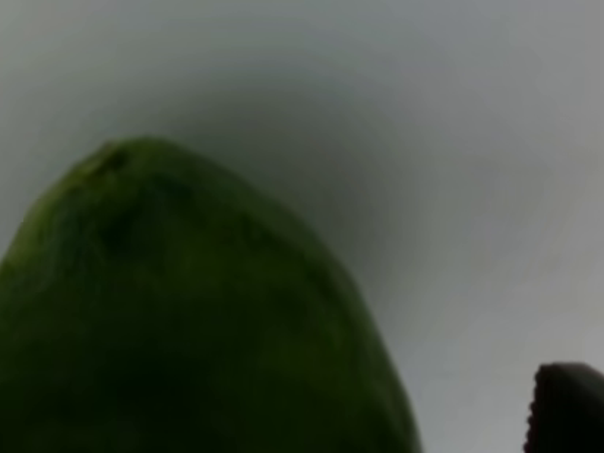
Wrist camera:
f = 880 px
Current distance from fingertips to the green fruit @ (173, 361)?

~29 millimeters

